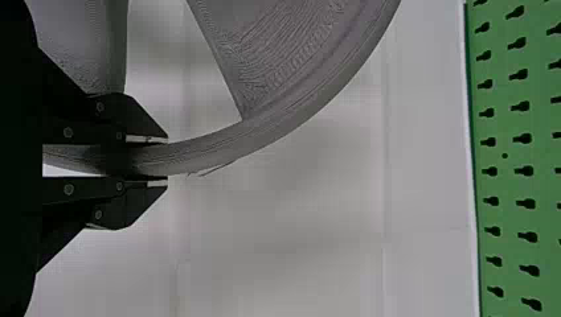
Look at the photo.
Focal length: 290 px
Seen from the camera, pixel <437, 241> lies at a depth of 45.6 centimetres.
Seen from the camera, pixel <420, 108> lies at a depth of 45.8 centimetres.
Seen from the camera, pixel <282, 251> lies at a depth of 35.5 centimetres.
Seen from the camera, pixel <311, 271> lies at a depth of 36.8 centimetres.
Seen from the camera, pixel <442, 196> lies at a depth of 46.6 centimetres.
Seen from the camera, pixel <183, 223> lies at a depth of 31.5 centimetres.
